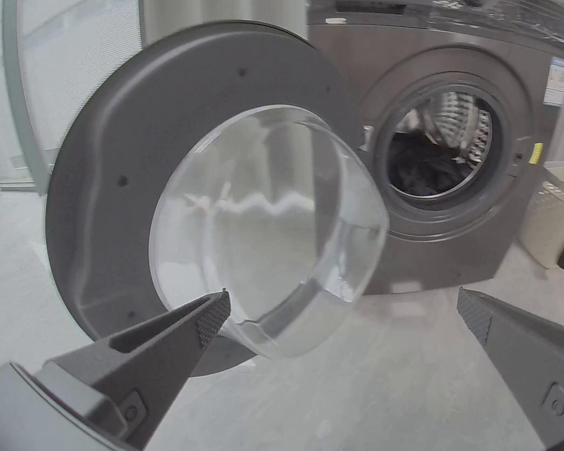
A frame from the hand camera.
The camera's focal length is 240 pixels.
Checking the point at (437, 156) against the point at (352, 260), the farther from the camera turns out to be the point at (437, 156).
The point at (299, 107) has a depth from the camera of 0.25 m.
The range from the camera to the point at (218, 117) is 0.19 m.
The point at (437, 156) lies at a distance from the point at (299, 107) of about 0.52 m.
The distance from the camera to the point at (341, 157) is 0.29 m.
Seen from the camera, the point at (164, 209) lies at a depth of 0.19 m.
